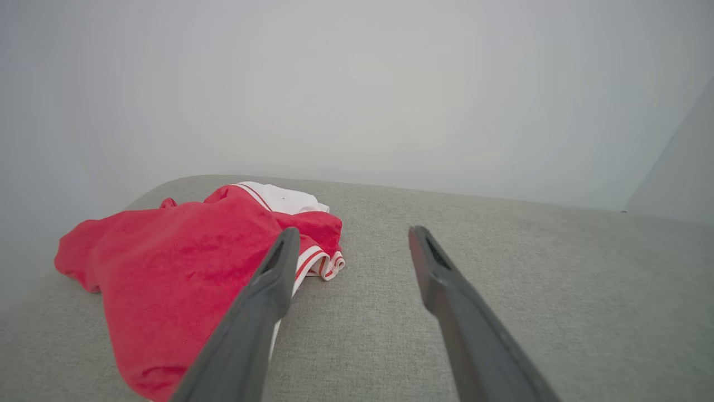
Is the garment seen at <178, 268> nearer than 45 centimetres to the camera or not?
yes
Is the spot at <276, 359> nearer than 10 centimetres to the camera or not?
no
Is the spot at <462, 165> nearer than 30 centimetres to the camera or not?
no
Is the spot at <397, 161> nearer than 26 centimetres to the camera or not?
no
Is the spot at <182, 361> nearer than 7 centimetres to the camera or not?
no
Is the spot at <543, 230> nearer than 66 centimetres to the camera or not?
yes
